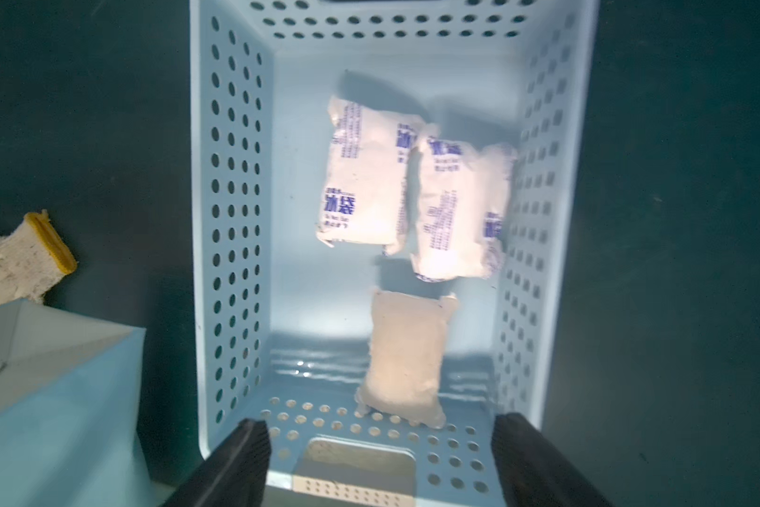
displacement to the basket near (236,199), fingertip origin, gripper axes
left: 0.102 m, up: 0.023 m, forward: 0.160 m
